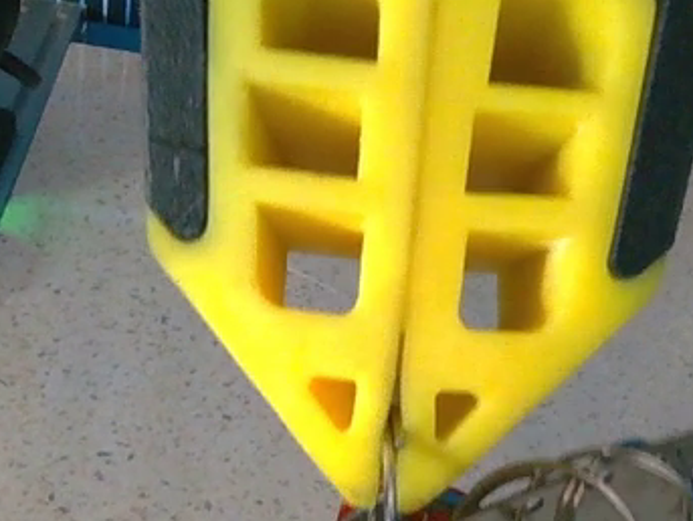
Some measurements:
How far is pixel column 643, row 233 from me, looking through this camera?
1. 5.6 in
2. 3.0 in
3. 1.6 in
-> 2
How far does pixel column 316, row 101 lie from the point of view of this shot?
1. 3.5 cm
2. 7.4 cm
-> 2
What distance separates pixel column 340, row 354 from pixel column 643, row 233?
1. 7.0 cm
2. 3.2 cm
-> 2
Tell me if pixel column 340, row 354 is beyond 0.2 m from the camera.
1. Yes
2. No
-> 2
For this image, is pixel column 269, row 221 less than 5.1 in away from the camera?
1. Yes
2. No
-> 1
